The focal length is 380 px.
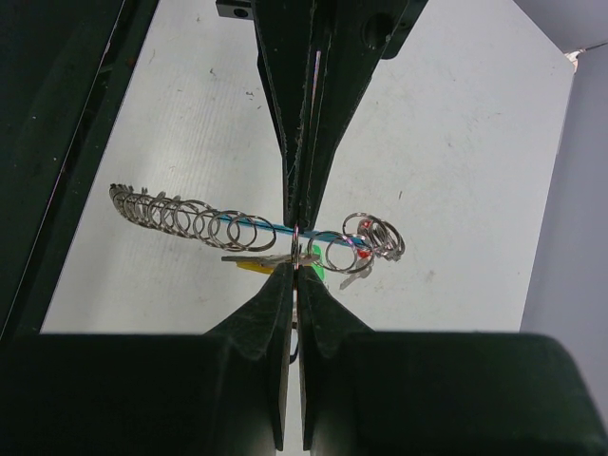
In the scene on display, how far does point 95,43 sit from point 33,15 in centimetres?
4.4

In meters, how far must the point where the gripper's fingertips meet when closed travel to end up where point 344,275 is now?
0.32

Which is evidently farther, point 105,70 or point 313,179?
point 105,70

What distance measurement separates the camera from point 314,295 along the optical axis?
0.349ft

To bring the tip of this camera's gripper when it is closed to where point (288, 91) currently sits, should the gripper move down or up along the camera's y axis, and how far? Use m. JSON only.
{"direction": "up", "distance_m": 0.060}

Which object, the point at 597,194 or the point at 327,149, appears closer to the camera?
the point at 327,149

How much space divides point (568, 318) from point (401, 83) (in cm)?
47.7

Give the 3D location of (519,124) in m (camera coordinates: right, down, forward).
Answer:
(0.370, -0.173, 0.632)

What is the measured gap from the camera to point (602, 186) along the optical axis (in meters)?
0.63

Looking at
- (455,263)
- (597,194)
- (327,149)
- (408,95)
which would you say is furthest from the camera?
(597,194)

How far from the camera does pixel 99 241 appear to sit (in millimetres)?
325

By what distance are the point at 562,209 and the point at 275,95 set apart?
0.74m

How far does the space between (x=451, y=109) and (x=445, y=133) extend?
1.52 inches

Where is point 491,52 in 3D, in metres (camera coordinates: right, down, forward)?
(0.302, -0.277, 0.589)

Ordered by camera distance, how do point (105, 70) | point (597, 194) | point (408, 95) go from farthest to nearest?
point (597, 194) → point (408, 95) → point (105, 70)

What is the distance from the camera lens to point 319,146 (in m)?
0.13

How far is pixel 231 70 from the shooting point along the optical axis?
0.38 m

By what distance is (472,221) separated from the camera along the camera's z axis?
579 mm

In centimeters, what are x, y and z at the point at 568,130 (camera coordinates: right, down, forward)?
(50.7, -18.3, 70.3)

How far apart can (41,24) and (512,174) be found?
659 mm

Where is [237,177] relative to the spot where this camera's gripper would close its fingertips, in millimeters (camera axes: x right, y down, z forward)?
(-63, -70, 238)

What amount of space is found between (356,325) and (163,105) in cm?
32.8

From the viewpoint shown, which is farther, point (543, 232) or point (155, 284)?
point (543, 232)

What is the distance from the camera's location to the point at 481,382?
0.03 metres

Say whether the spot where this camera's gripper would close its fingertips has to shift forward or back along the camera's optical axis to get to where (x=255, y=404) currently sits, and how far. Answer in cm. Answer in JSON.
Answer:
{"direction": "back", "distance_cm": 9.6}

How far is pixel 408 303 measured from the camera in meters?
0.52

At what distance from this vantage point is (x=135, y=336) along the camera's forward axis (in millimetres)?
34
